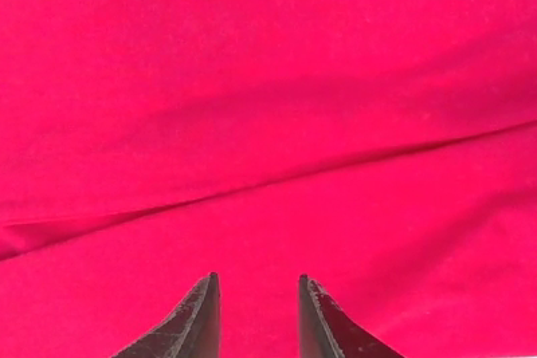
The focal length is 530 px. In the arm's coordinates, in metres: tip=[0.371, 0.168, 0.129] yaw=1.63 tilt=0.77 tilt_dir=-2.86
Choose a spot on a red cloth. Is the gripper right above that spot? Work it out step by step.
Red cloth: at (420, 101)
Going straight down, the gripper lands at: (306, 234)
Offset right in the image ~ 0.052 m
Offset up in the image ~ 0.063 m
Image right, in the arm's axes = (cos(yaw), sin(yaw)) = (cos(1.63), sin(1.63)) = (-0.059, 0.998)
Image up, in the arm's axes = (-sin(yaw), cos(yaw)) = (-0.998, -0.059)
Move = offset right * image right + offset up * image up = 0.052 * (-0.059, 0.998) + 0.063 * (-0.998, -0.059) = (-0.066, 0.048) m
Target = tip + move = (0.371, 0.168) + (-0.066, 0.048) = (0.305, 0.216) m
Length of the move = sqrt((-0.066)**2 + 0.048**2) = 0.082 m
Lined up (within 0.02 m)? 0.082 >= 0.02, so no
